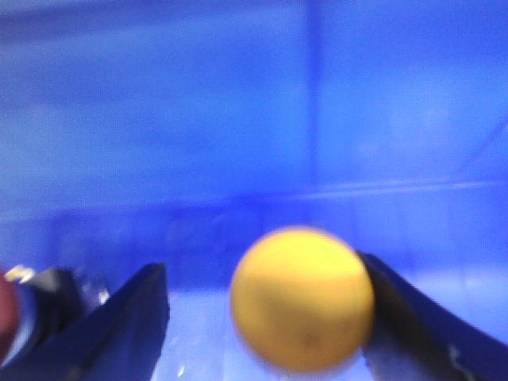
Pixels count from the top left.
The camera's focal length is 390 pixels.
**my fingertips and the red button @ (11,298): how far apart, in centimetres?**
approximately 7.7 cm

